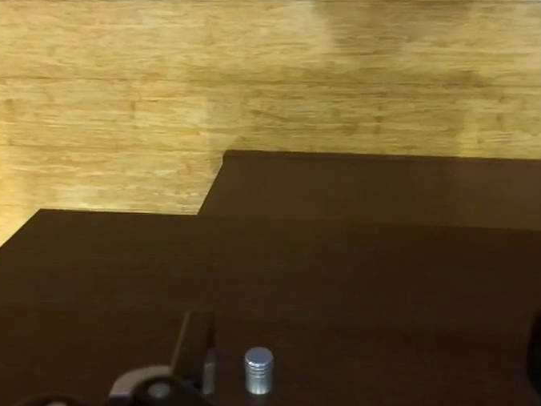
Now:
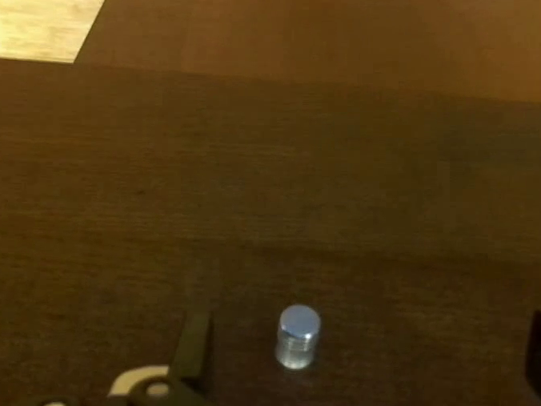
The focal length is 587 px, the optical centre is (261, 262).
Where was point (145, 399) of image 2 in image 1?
on the gripper
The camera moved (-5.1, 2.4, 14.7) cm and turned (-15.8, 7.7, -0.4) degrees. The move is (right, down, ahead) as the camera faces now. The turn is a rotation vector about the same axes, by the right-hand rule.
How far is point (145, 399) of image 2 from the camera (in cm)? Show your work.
In image 1: it moves with the camera, so can't triangulate
Estimated depth: about 11.2 cm
